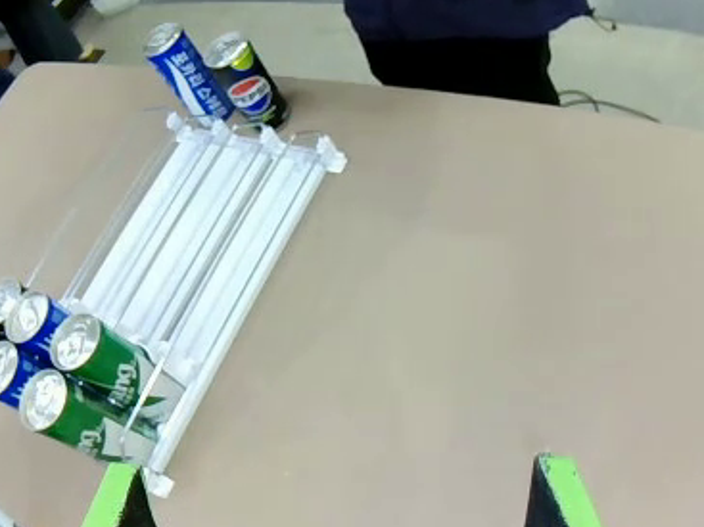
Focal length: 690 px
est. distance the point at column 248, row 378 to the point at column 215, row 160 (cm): 27
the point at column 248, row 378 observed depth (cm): 62
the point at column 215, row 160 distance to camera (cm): 77
